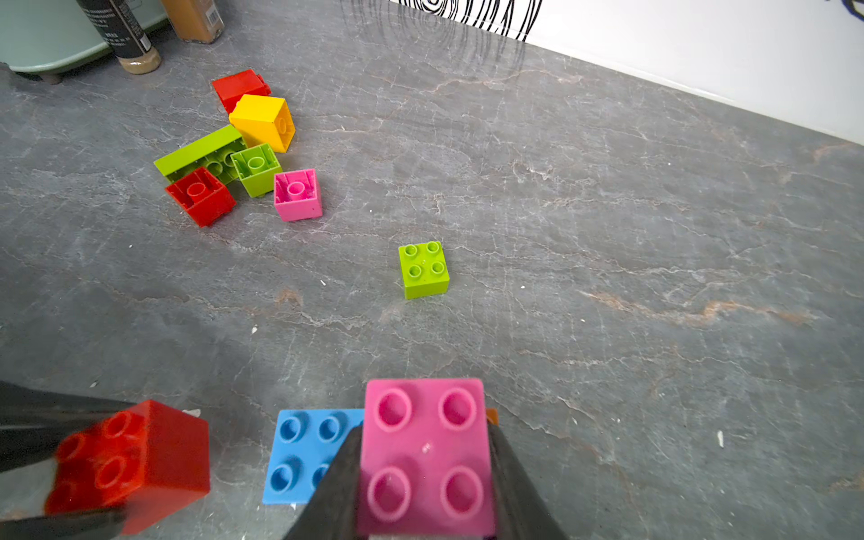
Prompt: Scanning this photo from bottom to top, which do you reach first, the pink brick near x=424, y=456 or the green brick near x=424, y=272?
Response: the pink brick

Prompt: Would an on-camera flash light the green brick near x=424, y=272 less strongly than the pink brick near x=424, y=456?
Response: yes

